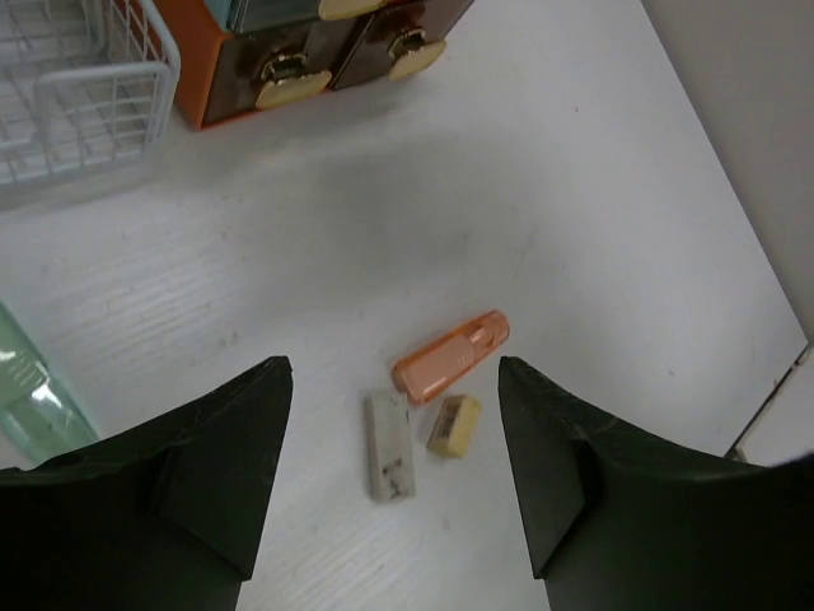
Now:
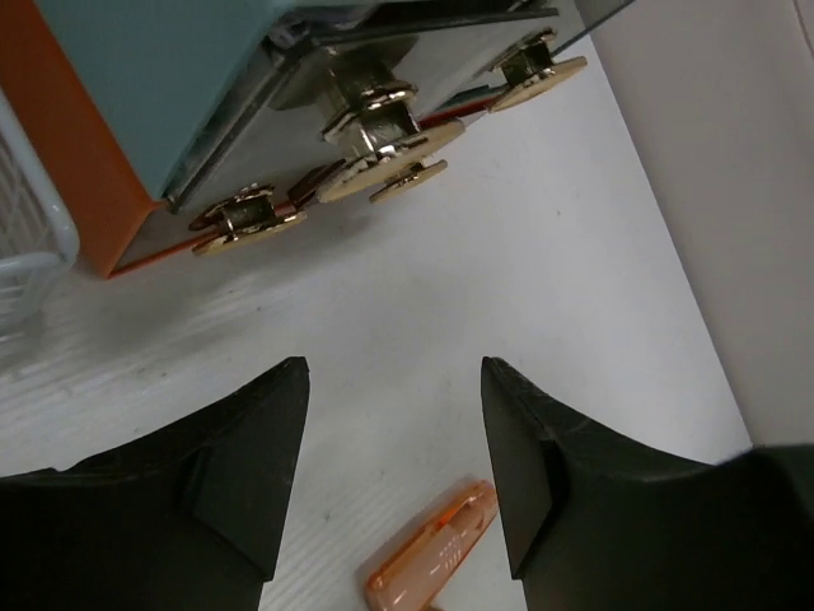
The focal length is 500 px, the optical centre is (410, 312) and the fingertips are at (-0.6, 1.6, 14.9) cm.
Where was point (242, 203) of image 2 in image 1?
[284, 62]
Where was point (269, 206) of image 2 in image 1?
[304, 67]
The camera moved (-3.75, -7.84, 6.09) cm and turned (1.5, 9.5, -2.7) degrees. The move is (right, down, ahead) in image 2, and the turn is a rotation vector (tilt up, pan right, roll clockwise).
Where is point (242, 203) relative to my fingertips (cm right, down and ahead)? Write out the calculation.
Same point in image 1: (284, 62)
Lens distortion: small
Corrected for the turn = (284, 62) rotated by (-1.5, -9.5, 2.7) degrees = (206, 57)
Disparity in y = 57 - 203 = -146 px
Pixels from centre = 57 - 312 = -255 px
Depth = (focal length × move down - pixels from centre × move ahead) / disparity = (500 × (-7.84) - (-255) × 6.09) / (-146) = (-3920 - (-1552.95)) / (-146) = -2367.05 / (-146) = 16.2 cm
Right of the camera = (x - centre x) × depth / focal length = (242 - 410) × 16.2 / 500 = -5.4 cm
Down from the camera = (y - centre y) × depth / focal length = (203 - 312) × 16.2 / 500 = -3.5 cm
Offset = (right, down, depth) - fingertips = (-5.4, -3.5, 16.2) - (-0.6, 1.6, 14.9) = (-4.8, -5.1, 1.3) cm
Would closing now pinch that exact spot? no
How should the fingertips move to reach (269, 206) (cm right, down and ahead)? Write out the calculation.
Same point in image 1: (304, 67)
Lens distortion: small
Corrected for the turn = (304, 67) rotated by (-1.5, -9.5, 2.7) degrees = (227, 65)
Disparity in y = 65 - 206 = -141 px
Pixels from centre = 65 - 312 = -247 px
Depth = (focal length × move down - pixels from centre × move ahead) / disparity = (500 × (-7.84) - (-247) × 6.09) / (-141) = (-3920 - (-1504.23)) / (-141) = -2415.77 / (-141) = 17.1 cm
Right of the camera = (x - centre x) × depth / focal length = (269 - 410) × 17.1 / 500 = -4.8 cm
Down from the camera = (y - centre y) × depth / focal length = (206 - 312) × 17.1 / 500 = -3.6 cm
Offset = (right, down, depth) - fingertips = (-4.8, -3.6, 17.1) - (-0.6, 1.6, 14.9) = (-4.2, -5.2, 2.2) cm
Would closing now pinch that exact spot? no
